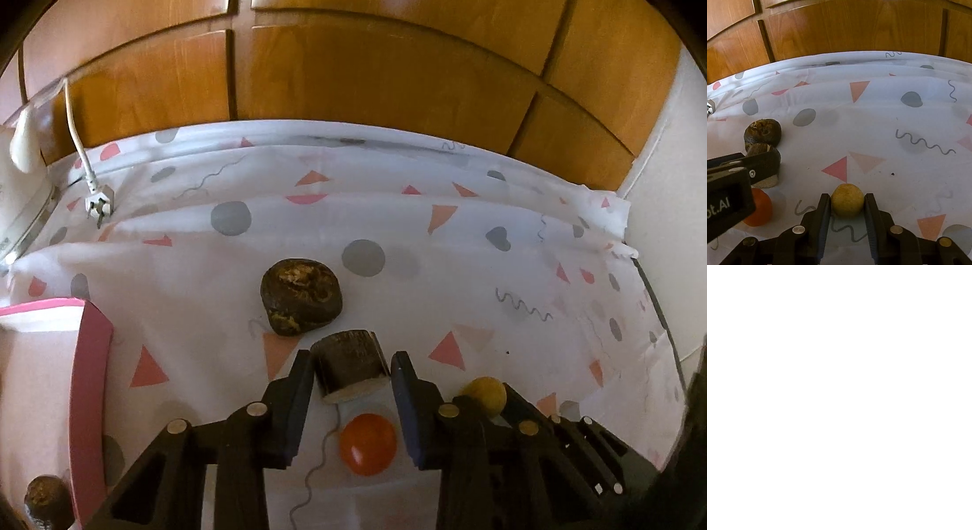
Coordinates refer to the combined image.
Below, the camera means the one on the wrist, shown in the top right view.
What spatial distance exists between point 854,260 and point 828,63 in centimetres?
32.6

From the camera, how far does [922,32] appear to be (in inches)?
10.47

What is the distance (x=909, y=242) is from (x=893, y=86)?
0.599ft

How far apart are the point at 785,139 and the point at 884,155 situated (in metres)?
0.107

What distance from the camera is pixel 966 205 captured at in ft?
0.314

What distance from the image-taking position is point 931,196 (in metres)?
0.109

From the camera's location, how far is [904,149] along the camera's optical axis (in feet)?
0.486

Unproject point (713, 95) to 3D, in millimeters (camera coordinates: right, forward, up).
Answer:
(-340, 344, 114)

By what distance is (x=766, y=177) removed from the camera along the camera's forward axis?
122mm

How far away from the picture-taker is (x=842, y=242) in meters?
0.095

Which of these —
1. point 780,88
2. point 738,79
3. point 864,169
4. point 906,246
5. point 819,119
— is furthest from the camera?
point 738,79

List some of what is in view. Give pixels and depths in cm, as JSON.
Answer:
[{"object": "yellow ball", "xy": [847, 201], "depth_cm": 10.0}, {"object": "patterned cloth", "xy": [904, 133], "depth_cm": 16.2}]

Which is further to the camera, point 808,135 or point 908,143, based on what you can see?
point 808,135

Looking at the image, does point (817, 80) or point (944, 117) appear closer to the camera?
point (944, 117)

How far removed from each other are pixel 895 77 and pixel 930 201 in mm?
159

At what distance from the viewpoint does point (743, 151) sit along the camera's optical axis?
0.173 meters

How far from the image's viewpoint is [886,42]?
0.970ft

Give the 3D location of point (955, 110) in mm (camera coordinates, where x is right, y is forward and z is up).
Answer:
(151, 179, 34)
